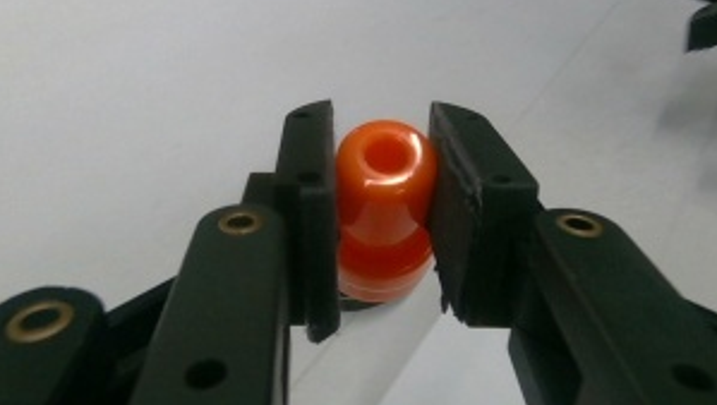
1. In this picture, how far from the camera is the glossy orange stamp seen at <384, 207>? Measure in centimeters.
approximately 10.0 cm
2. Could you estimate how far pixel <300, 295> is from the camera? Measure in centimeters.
approximately 8.4 cm
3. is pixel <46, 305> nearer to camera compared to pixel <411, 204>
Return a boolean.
true
